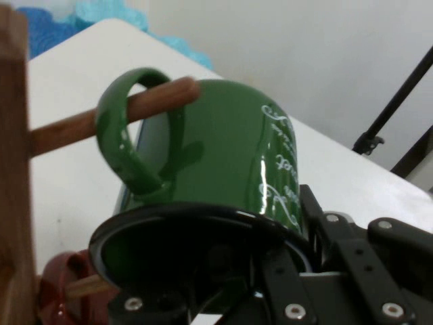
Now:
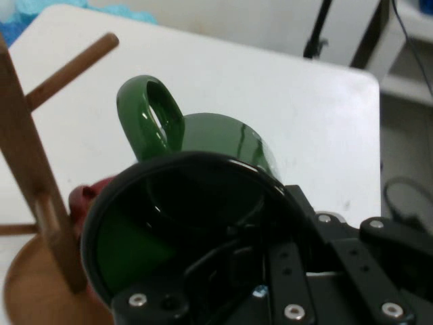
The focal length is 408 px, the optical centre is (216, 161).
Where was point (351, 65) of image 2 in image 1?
[392, 170]
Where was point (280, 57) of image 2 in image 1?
[336, 145]
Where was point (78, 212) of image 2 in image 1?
[52, 292]
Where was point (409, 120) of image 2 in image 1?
out of view
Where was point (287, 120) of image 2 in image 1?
hidden
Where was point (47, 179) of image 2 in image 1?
[23, 252]
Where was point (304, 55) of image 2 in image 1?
[354, 149]
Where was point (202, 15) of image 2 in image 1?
[256, 75]
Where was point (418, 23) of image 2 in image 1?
out of view
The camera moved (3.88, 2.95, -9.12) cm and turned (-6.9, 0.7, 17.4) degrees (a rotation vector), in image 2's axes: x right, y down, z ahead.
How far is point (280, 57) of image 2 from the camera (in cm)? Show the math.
Match in image 1: (336, 145)
Lens distortion: small
With the camera's turn undone = (336, 145) rotated by (6.9, -0.7, -17.4) degrees = (315, 61)
Shift in x = 315 - 280 = 35 px
Pixels from centre = 315 - 216 = 99 px
Depth = (focal length · move right - pixels from centre · move ahead) / shift = (408 · 3.88 - 99 · (-9.12)) / 35 = (1583.04 - (-902.88)) / 35 = 2485.92 / 35 = 71.0 cm
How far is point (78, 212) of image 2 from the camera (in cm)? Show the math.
Match in image 1: (52, 292)
Lens distortion: small
With the camera's turn undone = (52, 292) rotated by (6.9, -0.7, -17.4) degrees = (90, 282)
Shift in y = 282 - 212 = 70 px
Pixels from centre = 282 - 161 = 121 px
Depth = (focal length · move down - pixels from centre · move ahead) / shift = (408 · 2.95 - 121 · (-9.12)) / 70 = (1203.6 - (-1103.52)) / 70 = 2307.12 / 70 = 33.0 cm
